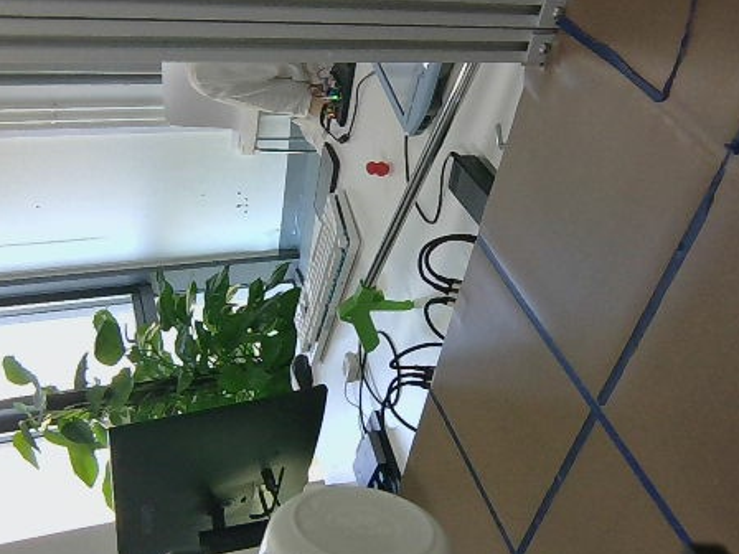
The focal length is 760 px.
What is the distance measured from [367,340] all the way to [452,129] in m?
0.361

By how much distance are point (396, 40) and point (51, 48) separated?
0.243 metres

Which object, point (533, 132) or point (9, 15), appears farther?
point (533, 132)

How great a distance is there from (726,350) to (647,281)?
84mm

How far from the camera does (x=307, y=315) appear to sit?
158.1 centimetres

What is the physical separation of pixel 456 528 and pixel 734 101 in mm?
625

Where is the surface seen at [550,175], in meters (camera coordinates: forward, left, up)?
(0.662, -0.158, 0.089)

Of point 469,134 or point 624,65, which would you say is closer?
point 624,65

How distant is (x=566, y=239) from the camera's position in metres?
0.648

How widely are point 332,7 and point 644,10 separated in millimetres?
221

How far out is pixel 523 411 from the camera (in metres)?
0.744

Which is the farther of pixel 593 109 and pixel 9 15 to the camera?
pixel 593 109

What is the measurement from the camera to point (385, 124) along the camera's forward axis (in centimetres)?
117.3

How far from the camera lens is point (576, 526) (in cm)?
68.1

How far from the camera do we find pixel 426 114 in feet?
3.292

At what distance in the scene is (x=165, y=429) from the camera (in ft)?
3.492

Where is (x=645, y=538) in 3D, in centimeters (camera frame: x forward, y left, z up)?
(59.2, -21.7, -20.6)

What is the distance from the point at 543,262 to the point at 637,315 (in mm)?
128

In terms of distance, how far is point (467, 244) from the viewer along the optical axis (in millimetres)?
920

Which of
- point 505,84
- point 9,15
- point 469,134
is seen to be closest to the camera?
point 9,15

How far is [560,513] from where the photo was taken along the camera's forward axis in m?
0.705

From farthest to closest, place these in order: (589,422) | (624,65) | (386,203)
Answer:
(386,203)
(589,422)
(624,65)

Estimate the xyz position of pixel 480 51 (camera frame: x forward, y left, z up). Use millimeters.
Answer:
(611, -89, 181)
